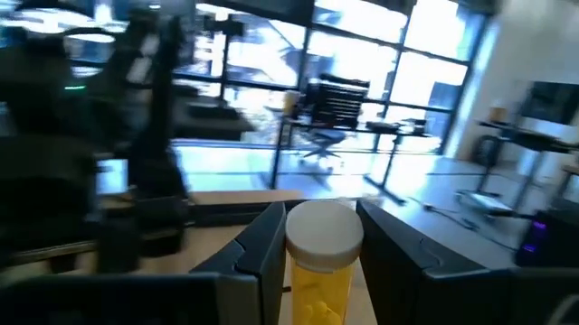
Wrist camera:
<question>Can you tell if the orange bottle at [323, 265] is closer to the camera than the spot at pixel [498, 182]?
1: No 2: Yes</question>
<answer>2</answer>
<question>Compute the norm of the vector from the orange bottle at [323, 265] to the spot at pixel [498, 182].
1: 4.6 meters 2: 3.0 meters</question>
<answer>1</answer>
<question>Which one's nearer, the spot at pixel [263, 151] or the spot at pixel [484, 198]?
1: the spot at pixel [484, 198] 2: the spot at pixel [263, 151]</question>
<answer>1</answer>
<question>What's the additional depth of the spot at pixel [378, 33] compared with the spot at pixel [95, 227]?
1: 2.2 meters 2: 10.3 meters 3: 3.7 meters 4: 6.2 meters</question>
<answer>3</answer>
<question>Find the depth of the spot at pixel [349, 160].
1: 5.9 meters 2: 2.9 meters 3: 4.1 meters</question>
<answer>3</answer>
